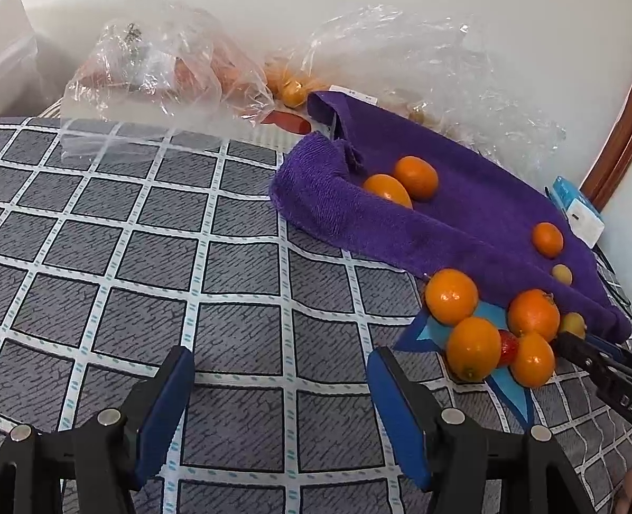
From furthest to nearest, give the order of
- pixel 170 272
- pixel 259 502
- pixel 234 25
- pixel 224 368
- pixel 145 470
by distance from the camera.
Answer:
pixel 234 25, pixel 170 272, pixel 224 368, pixel 259 502, pixel 145 470

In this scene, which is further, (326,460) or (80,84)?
(80,84)

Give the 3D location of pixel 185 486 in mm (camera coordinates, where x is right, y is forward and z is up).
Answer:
(-42, 83, -77)

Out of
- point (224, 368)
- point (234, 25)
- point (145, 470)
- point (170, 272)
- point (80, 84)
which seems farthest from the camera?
point (234, 25)

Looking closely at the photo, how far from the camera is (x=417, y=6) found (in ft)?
1.125

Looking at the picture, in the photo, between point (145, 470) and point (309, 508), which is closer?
point (145, 470)

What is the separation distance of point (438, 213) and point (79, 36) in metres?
0.539

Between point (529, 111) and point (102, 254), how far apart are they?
1.750ft

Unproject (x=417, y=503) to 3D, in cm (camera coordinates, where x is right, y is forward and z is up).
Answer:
(4.5, 10.1, -10.0)

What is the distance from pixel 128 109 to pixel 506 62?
1.769 feet

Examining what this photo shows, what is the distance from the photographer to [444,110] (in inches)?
15.32

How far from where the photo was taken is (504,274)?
0.642 ft

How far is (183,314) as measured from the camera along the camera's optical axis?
13.0cm

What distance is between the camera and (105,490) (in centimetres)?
4.1

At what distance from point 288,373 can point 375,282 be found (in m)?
0.081

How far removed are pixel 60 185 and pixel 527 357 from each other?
0.998 ft

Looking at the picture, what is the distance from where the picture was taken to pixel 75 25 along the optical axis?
28.8 cm

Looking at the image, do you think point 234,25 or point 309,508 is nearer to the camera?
point 309,508

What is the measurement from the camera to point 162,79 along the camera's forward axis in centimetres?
22.3

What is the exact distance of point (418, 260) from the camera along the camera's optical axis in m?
0.193

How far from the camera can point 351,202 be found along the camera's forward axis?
178mm

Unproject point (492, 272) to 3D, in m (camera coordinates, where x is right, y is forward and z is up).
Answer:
(0.119, 0.195, -0.009)

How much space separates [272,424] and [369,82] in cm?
38.8
